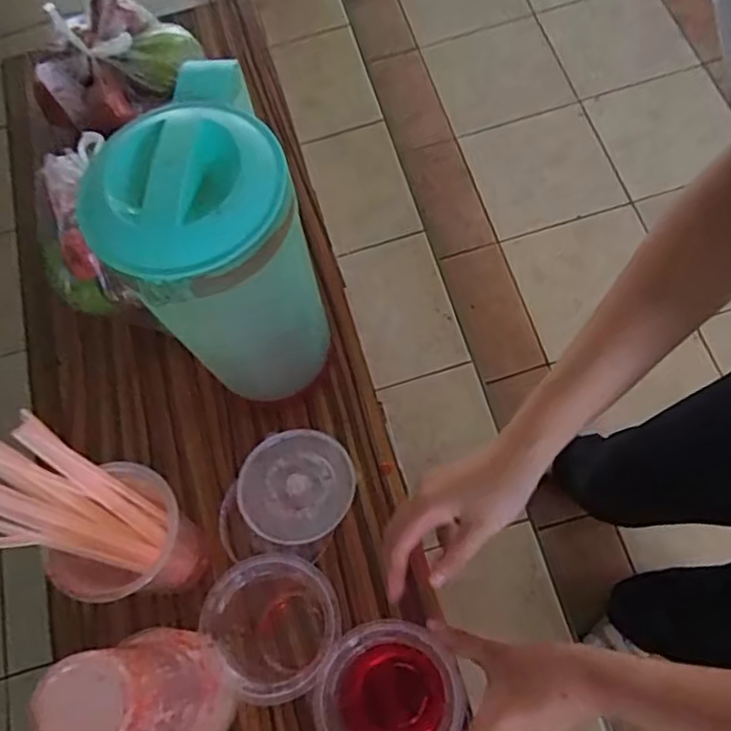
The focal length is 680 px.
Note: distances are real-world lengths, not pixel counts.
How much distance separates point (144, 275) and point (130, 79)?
1.139ft

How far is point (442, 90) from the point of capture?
1664 millimetres

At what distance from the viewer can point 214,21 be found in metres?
0.81

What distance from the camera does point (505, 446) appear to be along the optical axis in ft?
1.41

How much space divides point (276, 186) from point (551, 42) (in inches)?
62.33

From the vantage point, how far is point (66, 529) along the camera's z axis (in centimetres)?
44.6

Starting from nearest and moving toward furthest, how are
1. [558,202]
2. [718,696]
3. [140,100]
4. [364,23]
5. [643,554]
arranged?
[718,696] → [140,100] → [643,554] → [558,202] → [364,23]

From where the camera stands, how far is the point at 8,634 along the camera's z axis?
1169 millimetres

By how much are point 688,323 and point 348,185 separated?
1.13 metres

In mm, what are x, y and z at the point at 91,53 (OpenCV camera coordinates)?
(-237, -269, 613)

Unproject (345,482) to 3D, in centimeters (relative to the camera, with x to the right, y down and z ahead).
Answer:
(-1.6, 9.4, 54.3)

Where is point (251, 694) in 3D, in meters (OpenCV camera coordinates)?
(-0.069, 0.200, 0.407)

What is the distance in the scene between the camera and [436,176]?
1536 millimetres

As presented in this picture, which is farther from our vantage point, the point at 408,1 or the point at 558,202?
the point at 408,1

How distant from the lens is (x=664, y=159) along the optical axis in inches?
58.49

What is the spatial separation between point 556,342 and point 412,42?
0.87 meters

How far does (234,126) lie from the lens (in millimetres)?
406

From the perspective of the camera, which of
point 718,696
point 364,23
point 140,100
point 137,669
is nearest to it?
point 718,696

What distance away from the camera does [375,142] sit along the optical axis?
5.037 ft

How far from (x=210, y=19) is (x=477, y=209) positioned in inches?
31.47

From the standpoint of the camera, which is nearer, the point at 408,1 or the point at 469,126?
the point at 469,126

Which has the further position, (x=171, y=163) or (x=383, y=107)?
(x=383, y=107)

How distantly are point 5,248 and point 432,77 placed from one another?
1038mm
